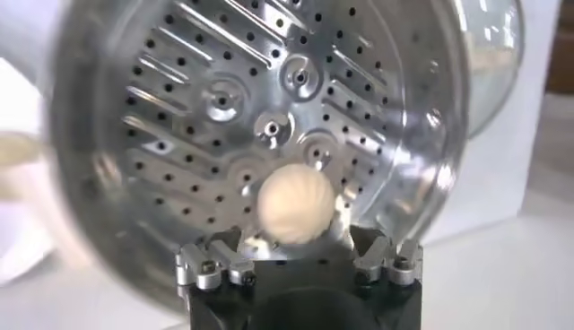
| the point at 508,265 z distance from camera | 548 millimeters |
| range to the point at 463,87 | 243 millimeters |
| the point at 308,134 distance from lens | 283 millimeters |
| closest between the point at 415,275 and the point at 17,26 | the point at 415,275 |
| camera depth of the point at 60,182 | 164 millimeters |
